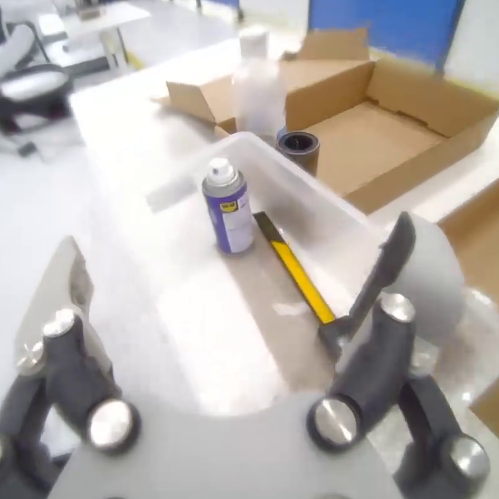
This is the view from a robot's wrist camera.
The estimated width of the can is 4.1 cm.
